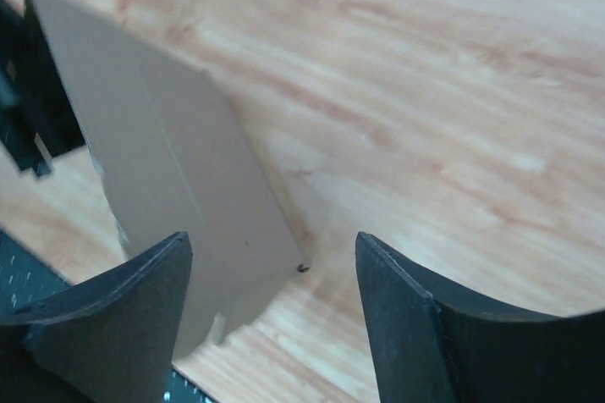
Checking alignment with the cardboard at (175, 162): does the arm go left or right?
left
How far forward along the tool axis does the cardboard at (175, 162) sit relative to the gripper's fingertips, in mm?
68 millimeters
